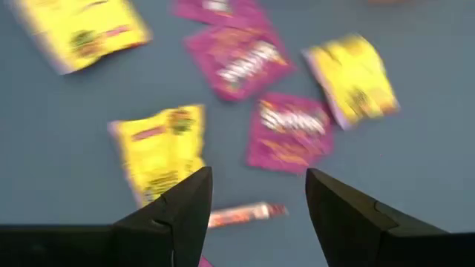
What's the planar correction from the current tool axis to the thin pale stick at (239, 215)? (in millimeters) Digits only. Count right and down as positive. [-10, 80]
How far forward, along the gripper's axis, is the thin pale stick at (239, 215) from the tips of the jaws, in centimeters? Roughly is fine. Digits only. 7
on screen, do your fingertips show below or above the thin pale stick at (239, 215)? above
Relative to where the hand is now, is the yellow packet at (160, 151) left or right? left
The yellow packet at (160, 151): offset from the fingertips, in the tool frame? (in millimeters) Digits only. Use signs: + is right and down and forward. [-73, 24, 79]
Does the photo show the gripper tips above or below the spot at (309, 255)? above
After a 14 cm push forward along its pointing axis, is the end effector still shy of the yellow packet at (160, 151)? no
